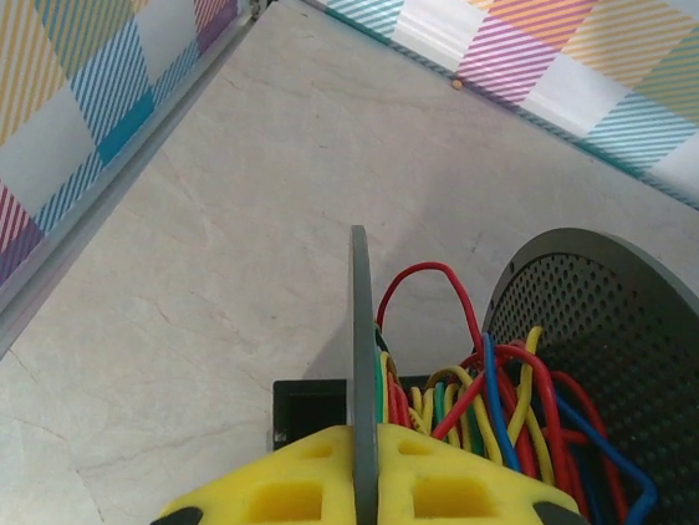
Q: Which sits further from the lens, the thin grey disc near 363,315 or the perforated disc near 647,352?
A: the perforated disc
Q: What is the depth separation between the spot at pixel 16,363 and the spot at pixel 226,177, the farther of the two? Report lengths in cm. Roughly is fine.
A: 10cm
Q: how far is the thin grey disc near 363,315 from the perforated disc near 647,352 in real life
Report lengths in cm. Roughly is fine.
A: 7cm
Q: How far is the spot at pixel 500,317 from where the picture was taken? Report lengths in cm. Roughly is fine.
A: 19cm
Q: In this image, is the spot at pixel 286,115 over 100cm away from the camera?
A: no
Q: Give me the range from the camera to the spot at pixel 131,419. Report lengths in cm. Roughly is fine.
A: 37cm
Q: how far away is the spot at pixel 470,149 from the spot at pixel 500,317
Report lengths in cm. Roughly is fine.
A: 39cm
